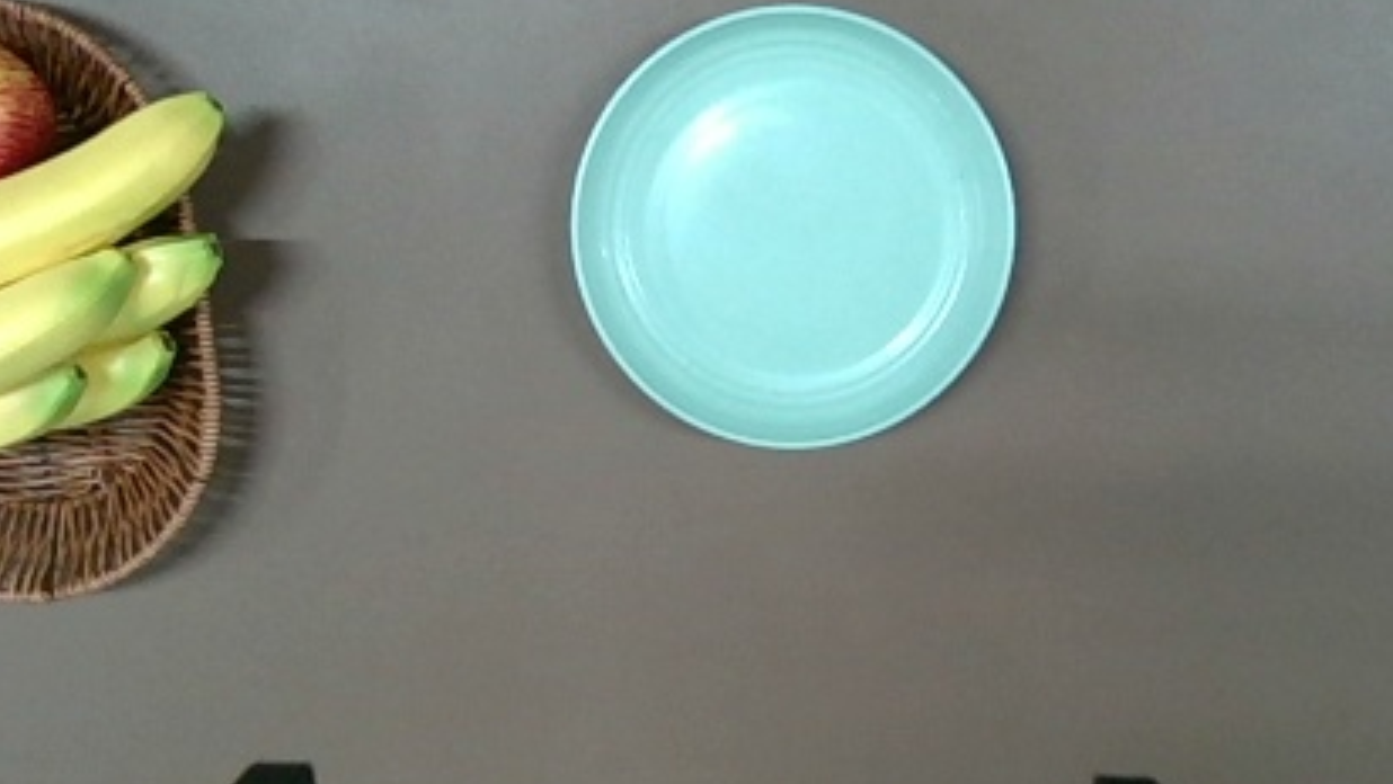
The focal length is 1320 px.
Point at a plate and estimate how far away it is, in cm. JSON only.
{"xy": [796, 224], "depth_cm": 60.3}
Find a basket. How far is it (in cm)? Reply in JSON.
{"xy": [18, 528], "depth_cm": 61.8}
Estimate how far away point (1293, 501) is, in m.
0.630
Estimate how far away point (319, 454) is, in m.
0.625
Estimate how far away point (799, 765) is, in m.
0.652
